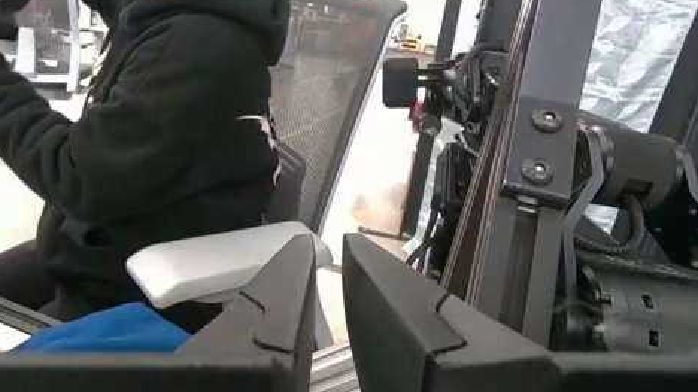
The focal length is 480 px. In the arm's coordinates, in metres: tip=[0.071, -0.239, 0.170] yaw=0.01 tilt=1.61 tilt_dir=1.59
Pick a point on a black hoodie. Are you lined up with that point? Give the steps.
Black hoodie: pixel (155, 118)
Where the gripper would land if lowered vertically: below the image
Gap right in the image ≈ -0.122 m
Gap up in the image ≈ 0.326 m
Image right, in the arm's axes = (cos(yaw), sin(yaw)) = (cos(0.01), sin(0.01)) = (1.000, 0.010)
Image up, in the arm's axes = (-sin(yaw), cos(yaw)) = (-0.010, 1.000)
Move = gap right × image right + gap up × image up = -0.122 × (1.000, 0.010) + 0.326 × (-0.010, 1.000) = (-0.125, 0.325) m
New position = tip + move = (0.071, -0.239) + (-0.125, 0.325) = (-0.054, 0.086) m
Length of the move = √((-0.125)² + 0.325²) = 0.348 m
Lined up (within 0.02 m)? 0.348 ≥ 0.02, so no
